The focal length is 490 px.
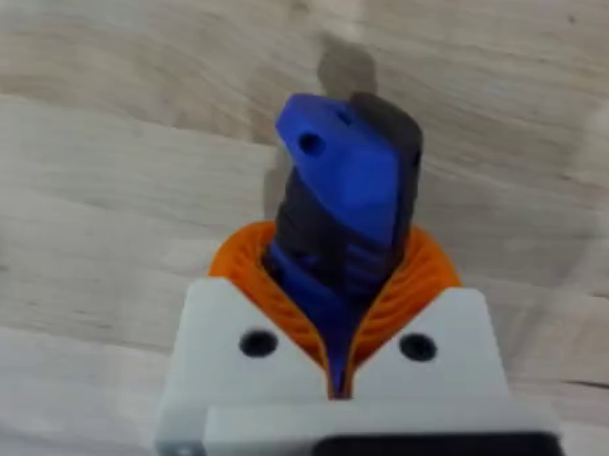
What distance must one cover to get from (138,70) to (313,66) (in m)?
0.071

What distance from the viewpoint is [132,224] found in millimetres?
239

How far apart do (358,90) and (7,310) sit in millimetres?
226

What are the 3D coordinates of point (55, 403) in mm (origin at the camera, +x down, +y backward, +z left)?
(110, -312, 156)

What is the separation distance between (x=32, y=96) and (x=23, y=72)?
1.0cm

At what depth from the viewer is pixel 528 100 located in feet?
0.630

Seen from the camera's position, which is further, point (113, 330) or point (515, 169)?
point (113, 330)

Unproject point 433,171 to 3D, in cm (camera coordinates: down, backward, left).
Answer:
(-2.5, -21.2, -5.7)

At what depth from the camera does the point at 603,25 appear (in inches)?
6.89

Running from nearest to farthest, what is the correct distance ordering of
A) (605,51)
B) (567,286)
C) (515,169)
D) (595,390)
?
(605,51), (515,169), (567,286), (595,390)

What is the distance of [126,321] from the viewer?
27.3 centimetres

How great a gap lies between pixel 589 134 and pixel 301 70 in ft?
0.402

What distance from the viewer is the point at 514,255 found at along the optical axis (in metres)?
0.232

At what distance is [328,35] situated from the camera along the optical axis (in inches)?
7.27

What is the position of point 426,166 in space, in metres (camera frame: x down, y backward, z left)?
(-0.027, -0.211, -0.054)

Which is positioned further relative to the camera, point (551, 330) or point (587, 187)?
point (551, 330)

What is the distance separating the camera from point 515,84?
18.9 cm

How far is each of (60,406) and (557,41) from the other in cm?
33.7

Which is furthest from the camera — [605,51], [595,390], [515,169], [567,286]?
[595,390]

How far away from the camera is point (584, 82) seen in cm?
18.7

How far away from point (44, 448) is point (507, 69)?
0.364 metres

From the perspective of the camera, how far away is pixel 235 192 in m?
0.226

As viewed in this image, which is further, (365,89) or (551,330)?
(551,330)
